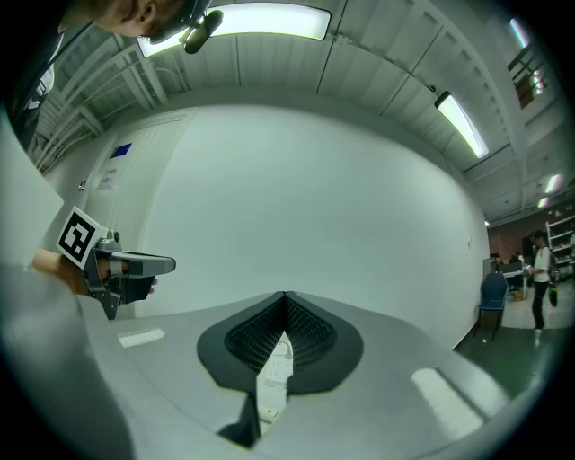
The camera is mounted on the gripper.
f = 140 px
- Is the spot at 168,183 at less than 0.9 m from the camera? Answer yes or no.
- Yes.
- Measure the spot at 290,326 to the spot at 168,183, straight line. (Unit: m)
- Roughly 0.866 m.
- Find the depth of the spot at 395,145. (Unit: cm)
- Roughly 89.8 cm.
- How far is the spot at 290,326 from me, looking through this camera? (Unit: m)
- Roughly 0.091 m.
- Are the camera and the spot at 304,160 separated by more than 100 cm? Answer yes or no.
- No.
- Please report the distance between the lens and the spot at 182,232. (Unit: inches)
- Roughly 21.1 in.
